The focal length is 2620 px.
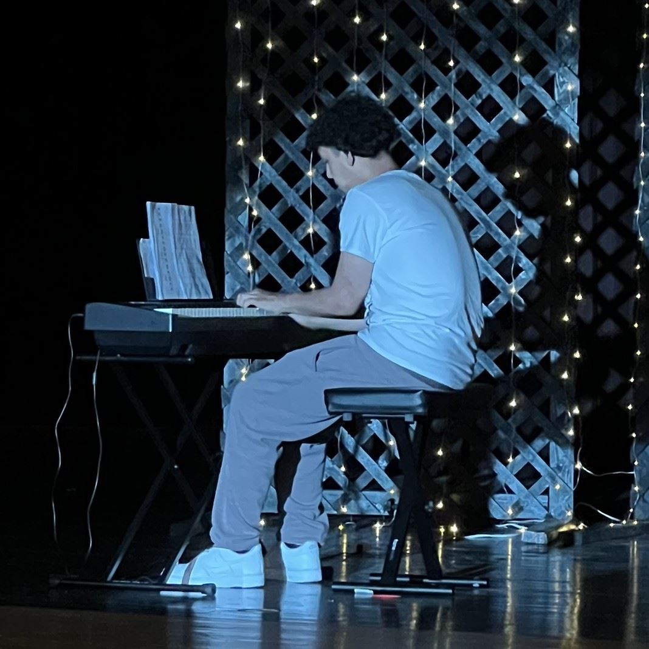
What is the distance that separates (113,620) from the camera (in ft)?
16.7

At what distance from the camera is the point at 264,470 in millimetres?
5770

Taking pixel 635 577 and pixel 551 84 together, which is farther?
pixel 551 84

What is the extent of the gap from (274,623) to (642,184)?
9.58 ft

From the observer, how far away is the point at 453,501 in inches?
302

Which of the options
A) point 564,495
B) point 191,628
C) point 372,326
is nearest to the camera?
point 191,628

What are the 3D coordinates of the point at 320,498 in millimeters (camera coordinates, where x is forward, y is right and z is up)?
(6137, -9, -408)

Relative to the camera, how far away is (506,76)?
7.83 metres

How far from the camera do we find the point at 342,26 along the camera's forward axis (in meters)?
7.78

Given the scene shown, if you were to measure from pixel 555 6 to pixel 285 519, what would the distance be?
210 cm

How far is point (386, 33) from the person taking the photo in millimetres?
7766

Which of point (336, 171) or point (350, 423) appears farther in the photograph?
point (350, 423)

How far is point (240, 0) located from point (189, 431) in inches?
77.7

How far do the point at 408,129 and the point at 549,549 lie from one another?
1438mm

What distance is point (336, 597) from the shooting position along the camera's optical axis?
5617mm

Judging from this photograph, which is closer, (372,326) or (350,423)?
(372,326)

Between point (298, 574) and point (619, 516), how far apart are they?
7.65 feet

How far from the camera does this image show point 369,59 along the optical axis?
339 inches

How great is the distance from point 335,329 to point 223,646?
1778 mm

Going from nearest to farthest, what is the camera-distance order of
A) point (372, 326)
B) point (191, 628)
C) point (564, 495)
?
point (191, 628), point (372, 326), point (564, 495)

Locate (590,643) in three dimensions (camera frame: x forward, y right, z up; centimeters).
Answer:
(467, 48, -57)

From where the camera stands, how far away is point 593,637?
15.7 feet

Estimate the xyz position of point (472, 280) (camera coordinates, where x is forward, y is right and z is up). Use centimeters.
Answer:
(590, 33, 10)
